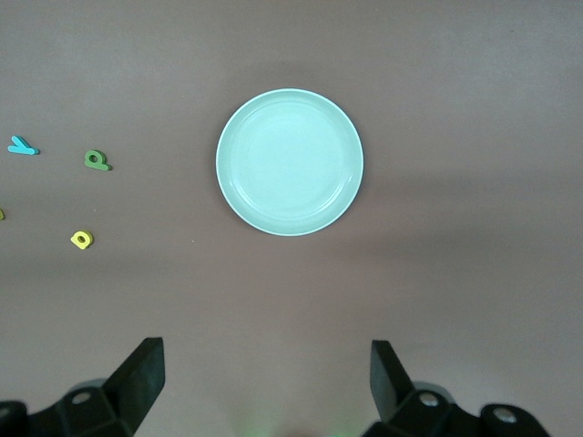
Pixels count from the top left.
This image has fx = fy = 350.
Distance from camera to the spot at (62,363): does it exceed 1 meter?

no

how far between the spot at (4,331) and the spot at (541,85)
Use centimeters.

Best guess: 88.8 centimeters.

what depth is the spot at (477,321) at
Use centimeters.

Approximately 57.8 centimeters.

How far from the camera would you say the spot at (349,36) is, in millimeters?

I'd estimate 453 millimeters.

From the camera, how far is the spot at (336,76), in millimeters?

It's 466 millimeters away.

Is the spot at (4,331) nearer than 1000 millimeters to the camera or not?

yes

